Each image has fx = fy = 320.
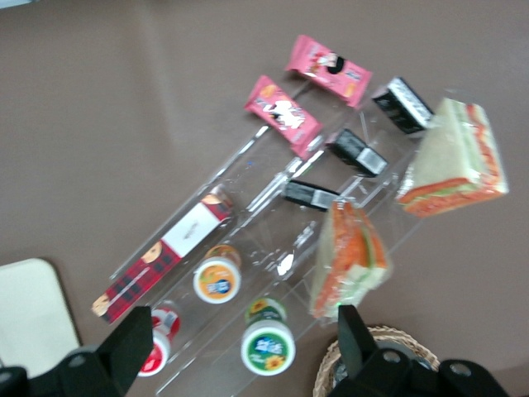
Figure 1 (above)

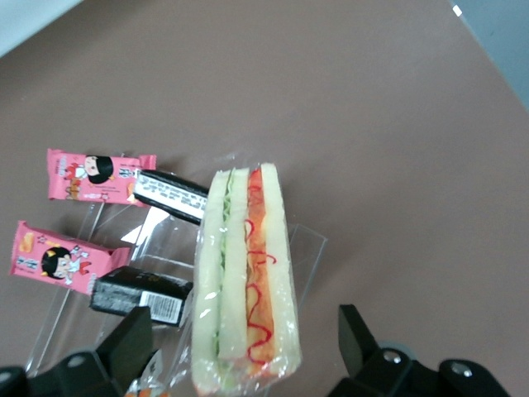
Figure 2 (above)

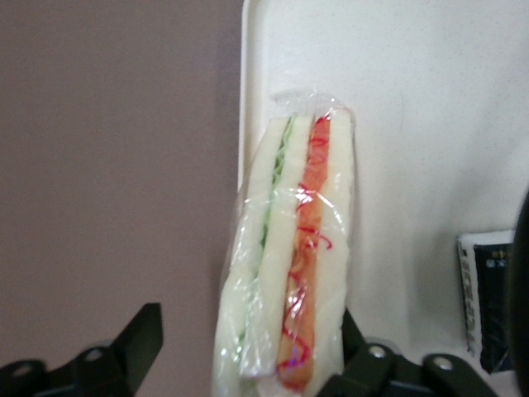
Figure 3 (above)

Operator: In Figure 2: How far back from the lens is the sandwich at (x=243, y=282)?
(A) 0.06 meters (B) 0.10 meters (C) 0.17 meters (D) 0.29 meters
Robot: (C)
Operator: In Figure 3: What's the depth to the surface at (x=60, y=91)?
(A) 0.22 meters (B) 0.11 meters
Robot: (A)
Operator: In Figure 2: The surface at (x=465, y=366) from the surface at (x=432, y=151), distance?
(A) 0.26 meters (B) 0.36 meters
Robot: (B)
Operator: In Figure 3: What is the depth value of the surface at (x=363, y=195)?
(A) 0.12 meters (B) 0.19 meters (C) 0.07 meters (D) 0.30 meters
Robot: (B)
